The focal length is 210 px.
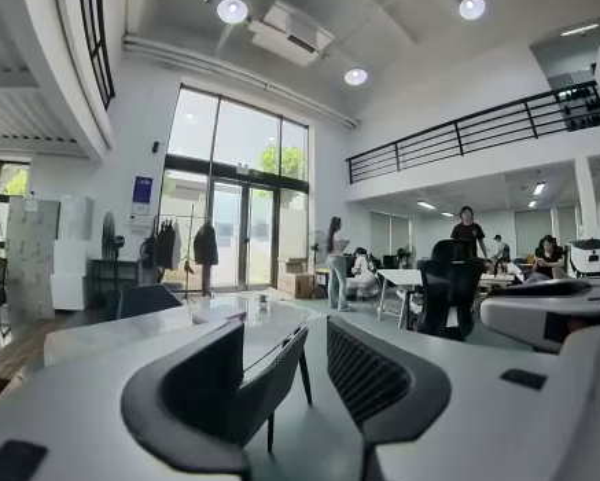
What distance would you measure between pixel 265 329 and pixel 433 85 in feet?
19.930

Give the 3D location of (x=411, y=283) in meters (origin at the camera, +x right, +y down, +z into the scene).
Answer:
(1.159, 0.464, 2.049)

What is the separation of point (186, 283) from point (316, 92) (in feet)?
19.163

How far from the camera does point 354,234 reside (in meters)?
6.170

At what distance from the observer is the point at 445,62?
3417mm

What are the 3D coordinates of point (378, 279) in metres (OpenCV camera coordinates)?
(1.644, 0.837, 4.266)

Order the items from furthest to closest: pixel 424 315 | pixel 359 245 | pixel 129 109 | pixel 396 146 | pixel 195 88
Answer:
1. pixel 359 245
2. pixel 396 146
3. pixel 195 88
4. pixel 129 109
5. pixel 424 315

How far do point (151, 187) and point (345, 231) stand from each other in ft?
16.123

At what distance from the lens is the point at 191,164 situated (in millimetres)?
3742

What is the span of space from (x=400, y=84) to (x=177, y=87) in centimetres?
562.5

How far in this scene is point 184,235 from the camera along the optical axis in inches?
143.18

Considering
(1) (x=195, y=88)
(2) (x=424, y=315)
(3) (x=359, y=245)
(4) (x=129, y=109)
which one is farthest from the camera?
(3) (x=359, y=245)

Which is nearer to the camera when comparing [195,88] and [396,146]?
[195,88]

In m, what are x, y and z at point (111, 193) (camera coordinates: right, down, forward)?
(-3.245, -0.756, 2.728)

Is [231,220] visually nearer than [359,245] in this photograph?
Yes

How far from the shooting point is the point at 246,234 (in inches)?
180.25

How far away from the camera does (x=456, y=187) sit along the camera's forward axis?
411.3 centimetres

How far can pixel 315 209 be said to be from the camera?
530.8cm

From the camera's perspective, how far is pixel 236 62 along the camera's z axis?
361.5 cm

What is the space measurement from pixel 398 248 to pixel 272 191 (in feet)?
16.531

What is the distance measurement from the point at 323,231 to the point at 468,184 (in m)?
3.627

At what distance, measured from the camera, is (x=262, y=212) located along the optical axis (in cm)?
485.2

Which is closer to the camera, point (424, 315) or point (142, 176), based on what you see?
point (424, 315)
